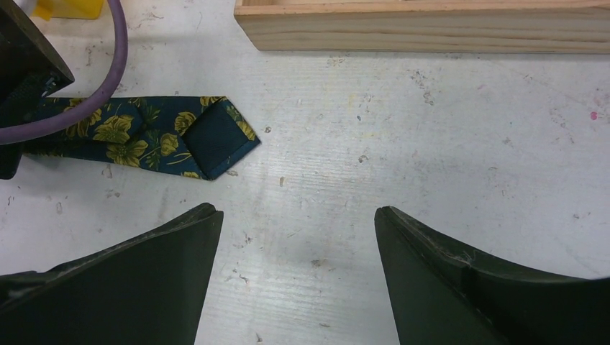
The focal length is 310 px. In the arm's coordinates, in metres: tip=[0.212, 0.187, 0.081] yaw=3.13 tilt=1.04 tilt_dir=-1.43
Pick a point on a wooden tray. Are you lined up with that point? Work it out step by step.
Wooden tray: pixel (416, 25)
Going straight down, the gripper lands at: (325, 213)
Error right in the picture ~ 0.066 m
Error up in the picture ~ 0.119 m
Picture right, in the arm's axes = (cos(yaw), sin(yaw)) = (cos(3.13), sin(3.13)) = (-1.000, 0.012)
Picture up, in the arm's axes = (-sin(yaw), cos(yaw)) = (-0.012, -1.000)
Move = error right * picture right + error up * picture up = 0.066 * (-1.000, 0.012) + 0.119 * (-0.012, -1.000) = (-0.067, -0.118) m
Goal = tip + move = (0.212, 0.187) + (-0.067, -0.118) = (0.145, 0.069) m
Distance to move = sqrt((-0.067)**2 + (-0.118)**2) = 0.136 m
Lined up (within 0.02 m)? 0.136 >= 0.02, so no
